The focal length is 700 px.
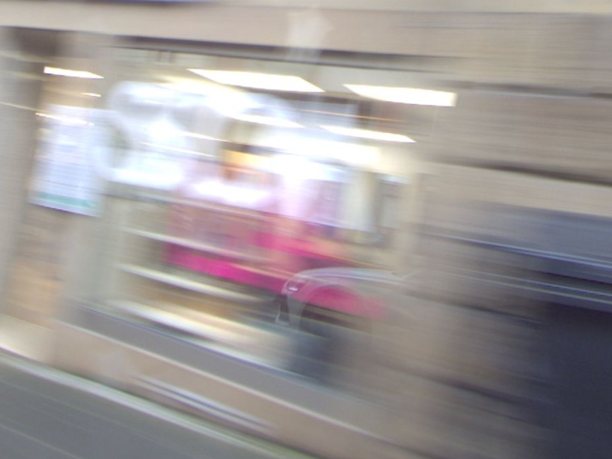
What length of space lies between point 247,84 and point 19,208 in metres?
2.19

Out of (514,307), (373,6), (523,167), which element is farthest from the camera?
(373,6)

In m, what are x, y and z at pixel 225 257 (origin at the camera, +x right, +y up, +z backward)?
(-0.51, -0.17, -4.35)

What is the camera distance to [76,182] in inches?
184

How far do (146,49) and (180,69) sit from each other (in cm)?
118

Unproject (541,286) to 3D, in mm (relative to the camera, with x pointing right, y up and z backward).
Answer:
(764, -174, -2419)

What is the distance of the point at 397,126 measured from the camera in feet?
26.1

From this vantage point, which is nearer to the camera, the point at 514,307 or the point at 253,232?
the point at 514,307

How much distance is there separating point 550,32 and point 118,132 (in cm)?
284

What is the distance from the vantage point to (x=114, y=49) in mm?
4664

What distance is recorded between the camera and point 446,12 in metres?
3.72

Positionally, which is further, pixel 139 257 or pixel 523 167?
pixel 139 257

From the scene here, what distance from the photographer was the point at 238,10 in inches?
165

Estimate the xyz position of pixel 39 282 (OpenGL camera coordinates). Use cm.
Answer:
(-302, -58, -768)

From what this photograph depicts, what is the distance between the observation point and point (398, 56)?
12.5 ft

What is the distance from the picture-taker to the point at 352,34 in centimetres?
391

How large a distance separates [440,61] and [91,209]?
2469 millimetres

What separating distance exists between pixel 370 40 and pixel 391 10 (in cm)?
21

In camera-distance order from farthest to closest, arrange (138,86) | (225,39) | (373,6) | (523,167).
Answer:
(138,86), (225,39), (373,6), (523,167)

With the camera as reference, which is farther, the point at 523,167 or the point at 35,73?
the point at 35,73

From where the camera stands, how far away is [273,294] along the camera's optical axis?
17.2ft

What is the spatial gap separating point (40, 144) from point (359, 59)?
312 centimetres

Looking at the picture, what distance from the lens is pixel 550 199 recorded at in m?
3.49
